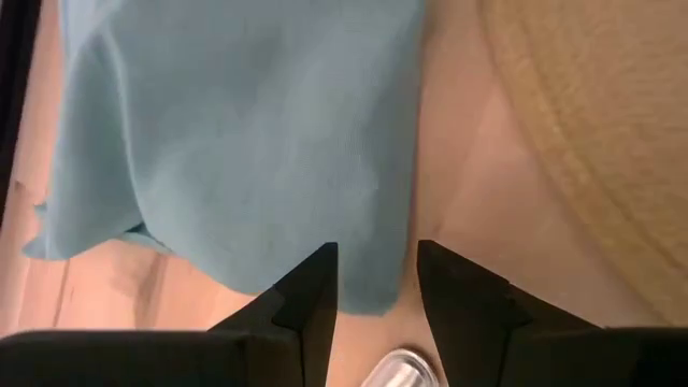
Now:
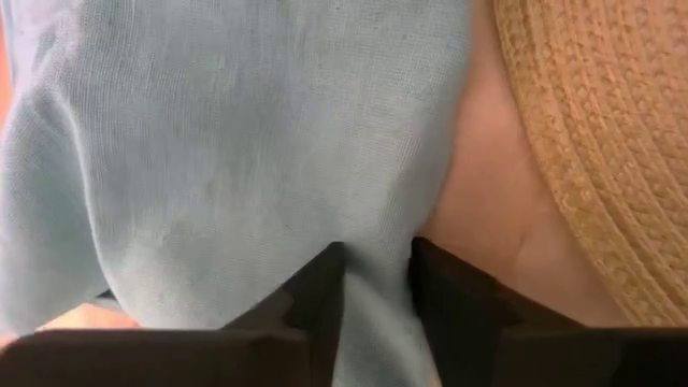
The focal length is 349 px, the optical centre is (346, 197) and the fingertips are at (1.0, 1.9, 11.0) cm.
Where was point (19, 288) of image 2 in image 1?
[66, 215]
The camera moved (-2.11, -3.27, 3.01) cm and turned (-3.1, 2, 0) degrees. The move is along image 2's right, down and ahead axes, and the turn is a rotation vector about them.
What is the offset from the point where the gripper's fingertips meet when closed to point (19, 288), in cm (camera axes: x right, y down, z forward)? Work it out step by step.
In image 1: (66, 215)
Lens distortion: small
Corrected for the turn = (66, 215) rotated by (3.1, -2, 0) degrees = (46, 196)
Parallax in y = 196 - 288 = -92 px
Pixels from centre = 196 - 197 = -1 px
Depth = (focal length × move down - pixels from centre × move ahead) / parallax = (349 × (-3.27) - (-1) × 3.01) / (-92) = (-1141.23 - (-3.01)) / (-92) = -1138.22 / (-92) = 12.4 cm
Right of the camera ≈ -11.8 cm
Down from the camera ≈ 3.3 cm
From the fingertips = (right, down, depth) - fingertips = (-11.8, 3.3, 12.4) - (1.0, 1.9, 11.0) = (-12.8, 1.4, 1.4) cm
Is that point where the fingertips would close? no
